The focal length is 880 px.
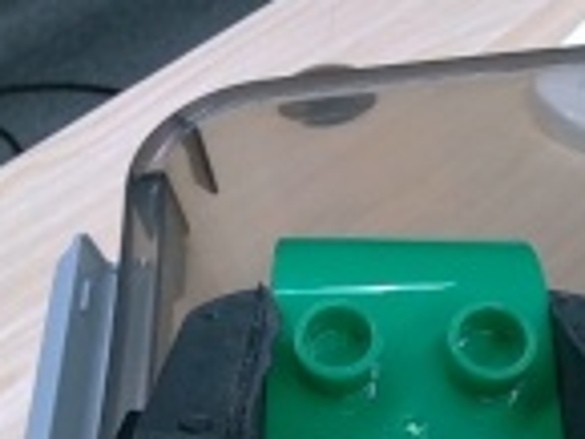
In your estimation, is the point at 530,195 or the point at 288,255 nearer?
the point at 288,255

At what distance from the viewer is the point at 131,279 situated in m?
0.209

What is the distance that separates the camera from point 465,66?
0.814ft

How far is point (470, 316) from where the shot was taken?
0.104 meters

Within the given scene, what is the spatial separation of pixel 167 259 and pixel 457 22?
0.319 m

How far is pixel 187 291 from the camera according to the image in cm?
23.6

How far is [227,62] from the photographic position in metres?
0.488

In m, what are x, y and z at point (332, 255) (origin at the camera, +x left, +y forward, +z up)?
(-0.006, 0.123, -0.005)

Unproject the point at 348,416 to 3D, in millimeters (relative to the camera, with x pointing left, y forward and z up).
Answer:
(-6, 96, -22)

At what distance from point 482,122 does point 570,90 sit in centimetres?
2.6

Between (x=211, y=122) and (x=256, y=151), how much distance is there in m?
0.016

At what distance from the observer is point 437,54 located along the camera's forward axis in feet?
1.546

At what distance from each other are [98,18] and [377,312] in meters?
1.711

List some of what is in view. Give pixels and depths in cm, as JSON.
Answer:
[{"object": "green four-stud brick", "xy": [413, 424], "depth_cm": 9.5}]

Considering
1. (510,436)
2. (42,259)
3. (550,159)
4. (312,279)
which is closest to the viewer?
(510,436)

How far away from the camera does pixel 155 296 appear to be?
0.674 ft

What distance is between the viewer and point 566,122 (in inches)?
10.01

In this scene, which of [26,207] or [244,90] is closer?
[244,90]
